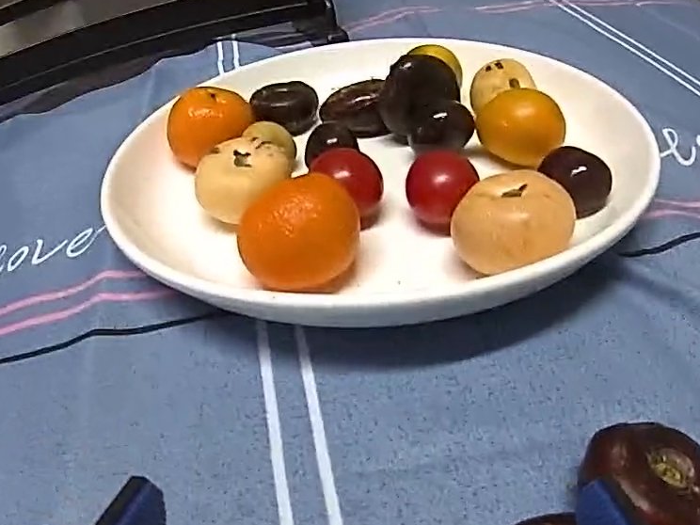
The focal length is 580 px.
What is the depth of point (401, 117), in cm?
26.8
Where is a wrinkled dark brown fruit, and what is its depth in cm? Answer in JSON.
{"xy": [659, 467], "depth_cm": 13.3}
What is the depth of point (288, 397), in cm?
18.4
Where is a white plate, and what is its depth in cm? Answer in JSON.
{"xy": [392, 250], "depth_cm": 22.4}
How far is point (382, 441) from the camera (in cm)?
17.0
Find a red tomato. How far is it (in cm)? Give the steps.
Position in the image: (439, 178)
Edge pixels: (417, 218), (457, 153)
Span in the image = sqrt((457 - 417)**2 + (218 - 153)**2) = 76 px
Real span ~ 3.0 cm
Depth = focal length * real span / span in the image = 580 * 3.0 / 76 = 22.9 cm
